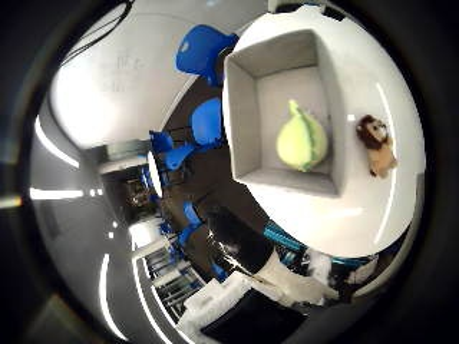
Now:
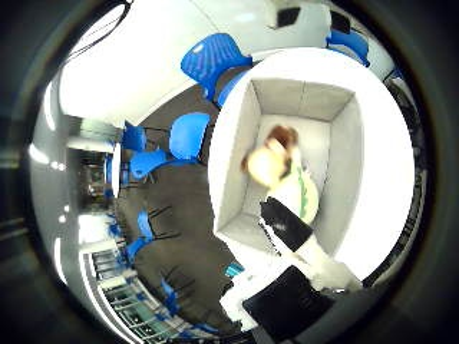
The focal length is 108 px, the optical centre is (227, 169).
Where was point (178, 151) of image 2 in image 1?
[203, 139]
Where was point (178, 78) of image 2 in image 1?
[180, 77]
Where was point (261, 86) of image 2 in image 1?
[240, 59]
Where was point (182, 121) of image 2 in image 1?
[199, 112]
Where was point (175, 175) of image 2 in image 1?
[208, 163]
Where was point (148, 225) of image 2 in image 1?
[194, 213]
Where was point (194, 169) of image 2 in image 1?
[224, 152]
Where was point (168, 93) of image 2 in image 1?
[177, 93]
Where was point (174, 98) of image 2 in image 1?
[184, 95]
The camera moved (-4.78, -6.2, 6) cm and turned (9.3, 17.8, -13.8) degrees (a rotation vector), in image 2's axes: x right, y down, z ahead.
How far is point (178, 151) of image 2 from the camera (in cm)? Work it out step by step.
Match in image 1: (203, 139)
Lens distortion: small
Corrected for the turn = (203, 139) rotated by (-9.3, -17.8, 13.8) degrees = (173, 145)
Parallax in y = 145 − 151 = -6 px, too small to triangulate
Depth ≈ 92.1 cm
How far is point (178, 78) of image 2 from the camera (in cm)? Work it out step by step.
Match in image 1: (180, 77)
Lens distortion: too large to triangulate
Depth ≈ 145.7 cm
